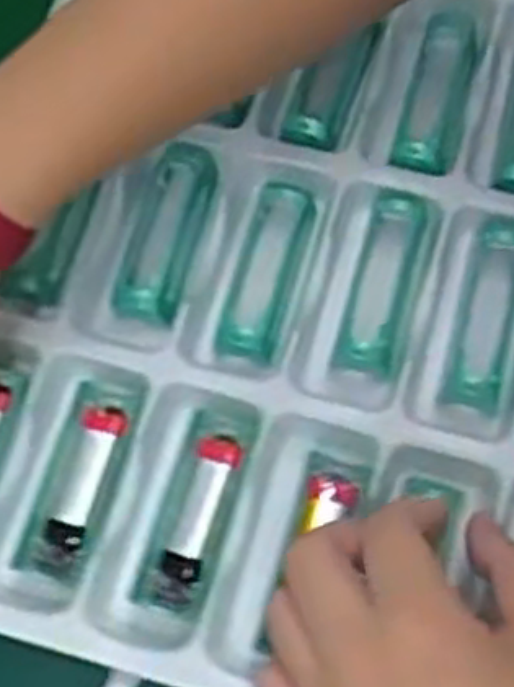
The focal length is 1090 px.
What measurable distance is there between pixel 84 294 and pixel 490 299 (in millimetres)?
181

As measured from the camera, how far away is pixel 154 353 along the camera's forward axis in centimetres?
46.7

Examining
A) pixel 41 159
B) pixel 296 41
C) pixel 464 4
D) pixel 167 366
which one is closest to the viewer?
pixel 41 159

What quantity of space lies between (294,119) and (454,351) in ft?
0.423

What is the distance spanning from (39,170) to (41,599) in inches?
6.81

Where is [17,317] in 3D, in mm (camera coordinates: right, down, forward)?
(-103, -12, 476)

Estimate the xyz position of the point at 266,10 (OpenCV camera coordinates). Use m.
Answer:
(0.004, -0.126, 0.402)

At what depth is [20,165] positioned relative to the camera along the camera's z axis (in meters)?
0.381

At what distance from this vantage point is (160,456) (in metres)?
0.451

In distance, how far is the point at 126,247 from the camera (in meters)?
0.493

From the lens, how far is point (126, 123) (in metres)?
0.395

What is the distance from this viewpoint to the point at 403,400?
453mm

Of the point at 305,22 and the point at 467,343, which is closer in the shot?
the point at 305,22

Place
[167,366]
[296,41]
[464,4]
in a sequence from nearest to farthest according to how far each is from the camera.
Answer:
[296,41], [167,366], [464,4]

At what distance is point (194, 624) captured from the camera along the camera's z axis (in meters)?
0.432

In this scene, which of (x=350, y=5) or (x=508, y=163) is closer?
(x=350, y=5)

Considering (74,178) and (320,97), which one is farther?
(320,97)

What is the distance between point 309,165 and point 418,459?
0.145 meters

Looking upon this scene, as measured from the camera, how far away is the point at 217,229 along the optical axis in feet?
1.596

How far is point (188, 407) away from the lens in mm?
456

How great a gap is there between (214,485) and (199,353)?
6.0 cm

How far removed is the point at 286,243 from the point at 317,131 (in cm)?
5.4

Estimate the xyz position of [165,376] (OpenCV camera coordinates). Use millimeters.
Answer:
(-38, 13, 462)
